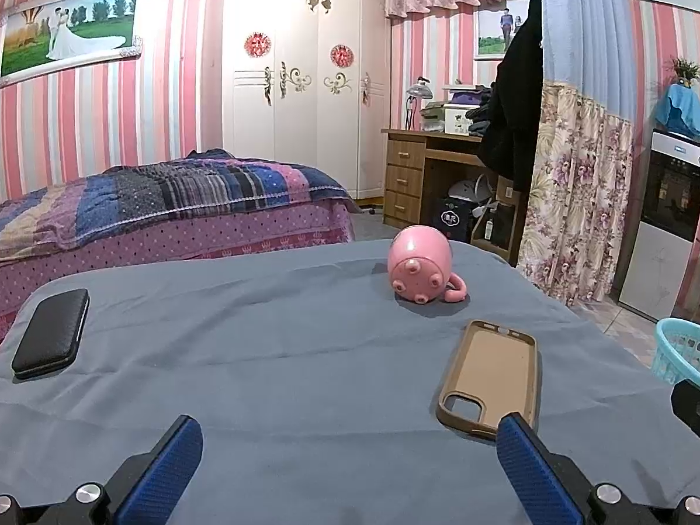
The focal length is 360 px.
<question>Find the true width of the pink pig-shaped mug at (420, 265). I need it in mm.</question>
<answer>About 79 millimetres</answer>
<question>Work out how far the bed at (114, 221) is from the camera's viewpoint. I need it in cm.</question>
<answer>About 93.6 centimetres</answer>
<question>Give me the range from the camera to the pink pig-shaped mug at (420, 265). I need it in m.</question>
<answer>About 0.386 metres</answer>
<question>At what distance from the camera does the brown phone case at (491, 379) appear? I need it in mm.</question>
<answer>About 289 millimetres</answer>
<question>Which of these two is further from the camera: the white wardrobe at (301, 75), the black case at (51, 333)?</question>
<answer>The white wardrobe</answer>
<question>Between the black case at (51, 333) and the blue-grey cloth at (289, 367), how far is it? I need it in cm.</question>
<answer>About 27.4 centimetres</answer>
